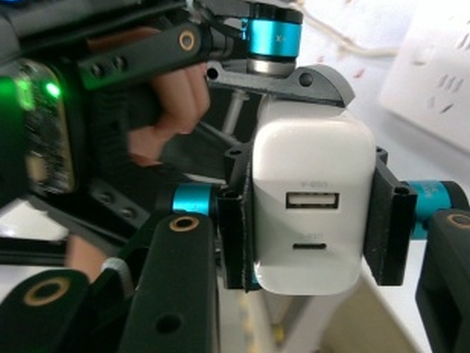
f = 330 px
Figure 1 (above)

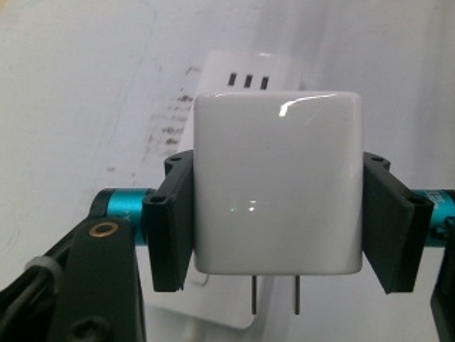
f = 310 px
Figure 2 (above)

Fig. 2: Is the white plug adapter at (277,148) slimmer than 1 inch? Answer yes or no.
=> No.
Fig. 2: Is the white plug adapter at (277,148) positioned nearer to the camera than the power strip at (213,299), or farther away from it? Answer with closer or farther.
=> closer
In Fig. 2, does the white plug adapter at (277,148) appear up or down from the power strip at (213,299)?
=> up
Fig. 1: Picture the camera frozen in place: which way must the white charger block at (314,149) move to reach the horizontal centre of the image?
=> left
